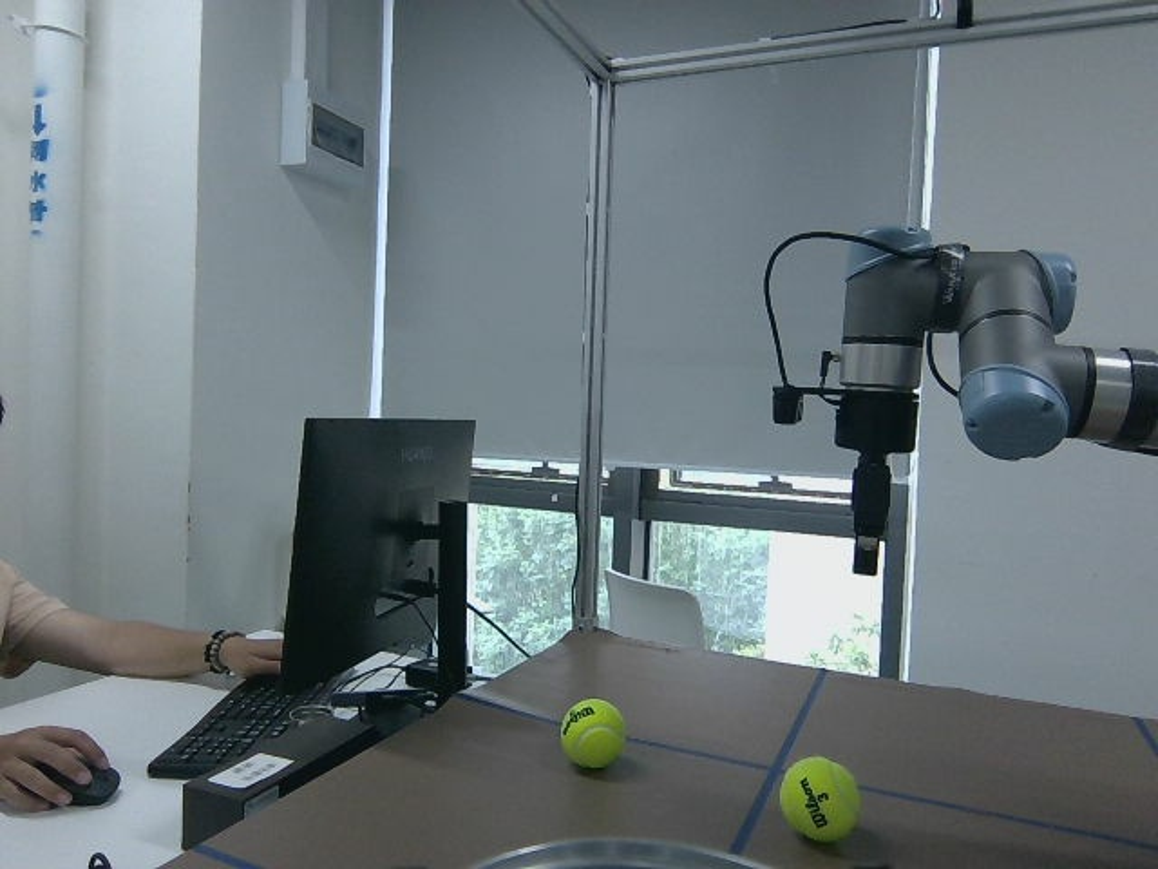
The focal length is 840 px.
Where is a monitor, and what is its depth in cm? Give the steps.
Position in the image: (371, 589)
Edge pixels: (374, 652), (383, 418)
Span in the image = √((383 - 374)² + (652 - 418)²) = 234 px
True span ≈ 31.1 cm
Depth = focal length × true span / span in the image = 840 × 31.1 / 234 = 111.6 cm
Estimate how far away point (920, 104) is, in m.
2.259
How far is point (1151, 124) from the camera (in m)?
2.050
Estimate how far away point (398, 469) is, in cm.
114.2
